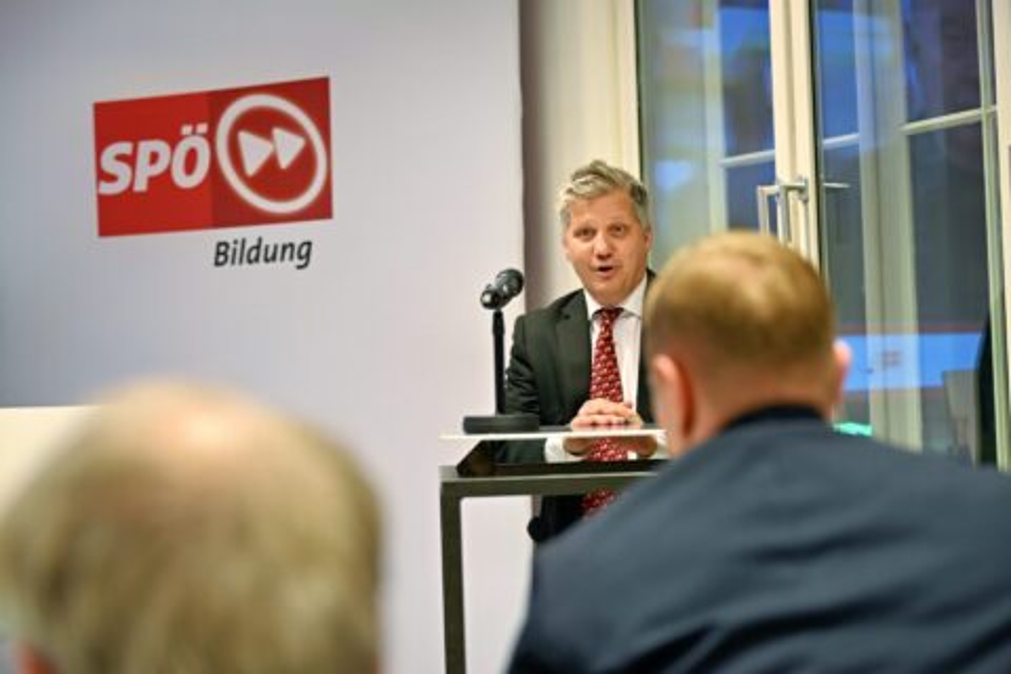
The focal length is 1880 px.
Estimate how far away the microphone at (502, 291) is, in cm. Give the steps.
Edge pixels: (521, 271), (484, 308)
Actual size across the line of sight ≈ 9.2 cm
Apparent size = √((521 − 484)² + (308 − 271)²) = 52 px
Depth = focal length × actual size ÷ apparent size = 1880 × 9.2 ÷ 52 = 332.6 cm
